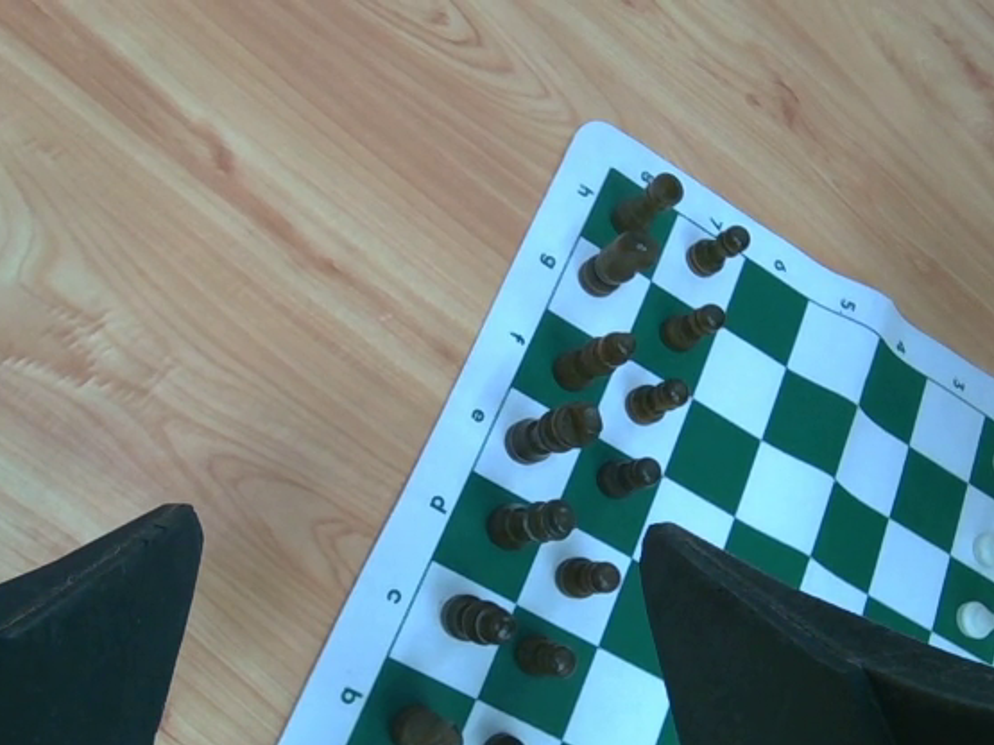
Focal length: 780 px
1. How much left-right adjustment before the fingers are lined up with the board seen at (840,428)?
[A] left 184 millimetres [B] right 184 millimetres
B
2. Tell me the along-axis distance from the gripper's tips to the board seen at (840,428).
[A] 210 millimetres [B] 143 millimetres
B
